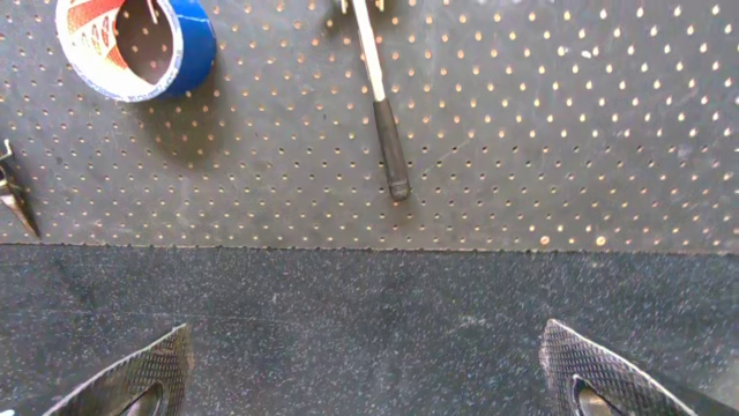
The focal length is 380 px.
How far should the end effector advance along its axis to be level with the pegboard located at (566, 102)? About 232 millimeters
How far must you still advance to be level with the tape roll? About 259 millimeters
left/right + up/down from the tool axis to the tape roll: 194 millimeters to the left and 50 millimeters up
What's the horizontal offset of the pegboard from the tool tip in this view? 152 millimeters to the right
